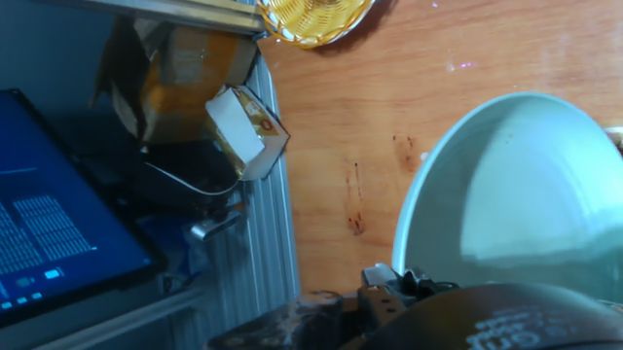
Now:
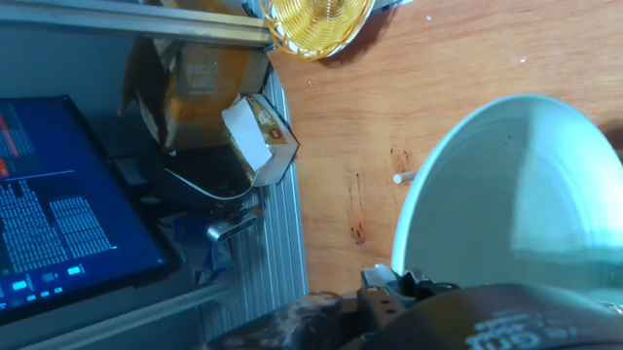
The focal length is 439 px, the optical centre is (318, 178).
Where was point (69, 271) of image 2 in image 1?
[47, 275]
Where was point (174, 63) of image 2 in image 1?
[157, 49]
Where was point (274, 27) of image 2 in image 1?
[266, 14]
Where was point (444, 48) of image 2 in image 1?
[450, 34]
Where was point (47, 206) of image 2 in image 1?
[11, 206]
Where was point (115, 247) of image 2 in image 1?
[95, 248]
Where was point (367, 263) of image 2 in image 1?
[367, 255]
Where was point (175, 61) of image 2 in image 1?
[159, 47]
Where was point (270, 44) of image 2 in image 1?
[260, 32]
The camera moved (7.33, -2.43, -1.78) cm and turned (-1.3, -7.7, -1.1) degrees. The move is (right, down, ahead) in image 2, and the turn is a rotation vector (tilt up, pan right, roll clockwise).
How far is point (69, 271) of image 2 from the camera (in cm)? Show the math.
Match in image 1: (47, 275)
Lens distortion: small
Corrected for the turn = (47, 275) rotated by (1.3, 7.7, 1.1) degrees = (122, 254)
Disparity in x = 122 - 69 = 53 px
Pixels from centre = 122 - 318 = -196 px
Depth = (focal length * move right - pixels from centre * move ahead) / disparity = (439 * 7.33 - (-196) * (-1.78)) / 53 = (3217.87 - 348.88) / 53 = 2868.99 / 53 = 54.1 cm
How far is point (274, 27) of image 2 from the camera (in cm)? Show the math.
Match in image 1: (266, 14)
Lens distortion: small
Corrected for the turn = (266, 14) rotated by (1.3, 7.7, 1.1) degrees = (328, 3)
Disparity in x = 328 - 274 = 54 px
Pixels from centre = 328 - 318 = 10 px
Depth = (focal length * move right - pixels from centre * move ahead) / disparity = (439 * 7.33 - 10 * (-1.78)) / 54 = (3217.87 - (-17.8)) / 54 = 3235.67 / 54 = 59.9 cm
